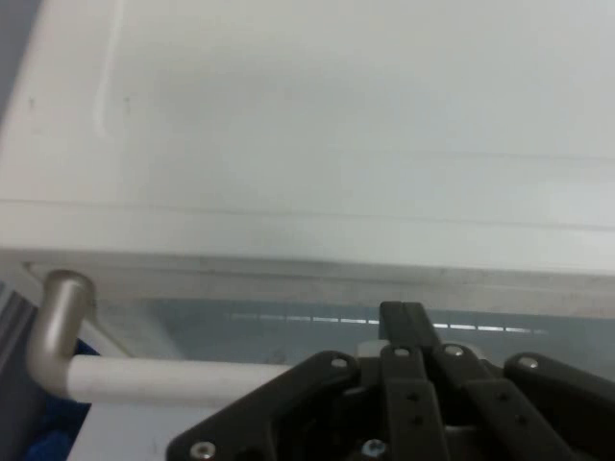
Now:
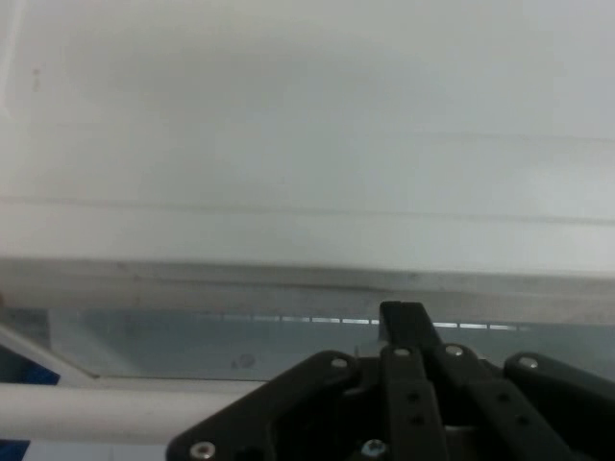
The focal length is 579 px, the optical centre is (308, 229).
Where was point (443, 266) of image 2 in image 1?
[469, 262]
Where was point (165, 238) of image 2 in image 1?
[237, 236]
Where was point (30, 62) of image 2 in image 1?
[122, 89]
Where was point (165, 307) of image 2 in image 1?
[231, 296]
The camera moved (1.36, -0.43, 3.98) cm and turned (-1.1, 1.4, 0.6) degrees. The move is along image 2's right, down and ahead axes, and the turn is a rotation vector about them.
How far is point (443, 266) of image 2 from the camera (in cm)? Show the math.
Same point in image 1: (469, 262)
Lens distortion: small
Without the rotation = (469, 262) rotated by (1.1, -1.4, -0.6) degrees = (454, 249)
Shift in y = 249 - 266 = -17 px
Pixels from centre = 249 - 229 = 20 px
Depth = (focal length × move down - pixels from centre × move ahead) / shift = (579 × (-0.43) - 20 × 3.98) / (-17) = (-248.97 - 79.6) / (-17) = -328.57 / (-17) = 19.3 cm
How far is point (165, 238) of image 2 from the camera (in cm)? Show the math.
Same point in image 1: (237, 236)
Lens distortion: small
Without the rotation = (237, 236) rotated by (1.1, -1.4, -0.6) degrees = (223, 226)
Shift in x = 223 - 165 = 58 px
Pixels from centre = 223 - 308 = -85 px
Depth = (focal length × move right - pixels from centre × move ahead) / shift = (579 × 1.36 - (-85) × 3.98) / 58 = (787.44 - (-338.3)) / 58 = 1125.74 / 58 = 19.4 cm
